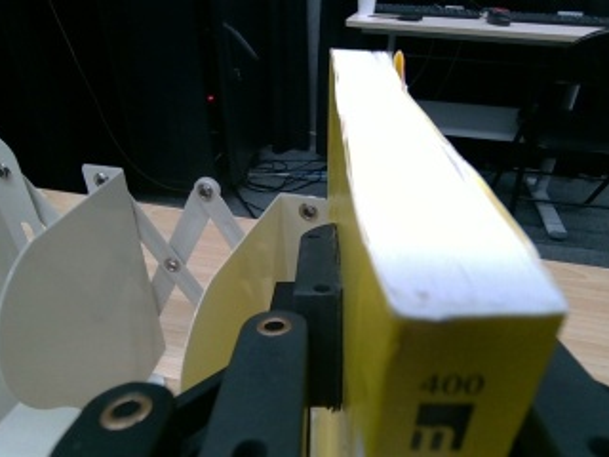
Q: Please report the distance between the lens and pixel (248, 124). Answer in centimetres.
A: 181.1 cm.
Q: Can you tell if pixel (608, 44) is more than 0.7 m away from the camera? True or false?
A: True.
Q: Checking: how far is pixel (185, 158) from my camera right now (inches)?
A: 65.2 in.
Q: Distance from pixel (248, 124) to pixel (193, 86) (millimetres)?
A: 358 mm.
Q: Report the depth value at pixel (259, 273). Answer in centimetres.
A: 20.6 cm.
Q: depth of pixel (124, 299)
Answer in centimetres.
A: 24.4 cm.
